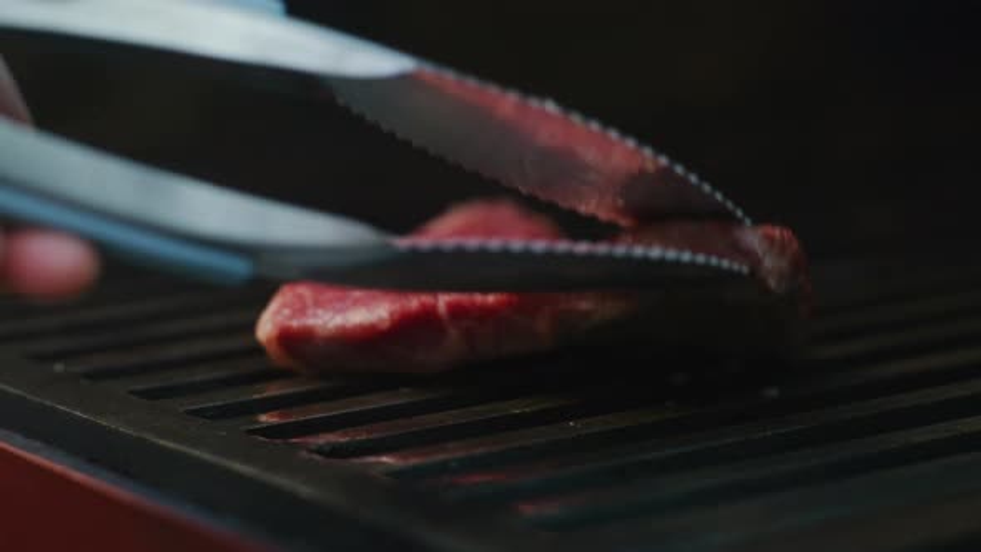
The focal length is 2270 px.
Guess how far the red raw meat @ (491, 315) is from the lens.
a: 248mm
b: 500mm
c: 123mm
b
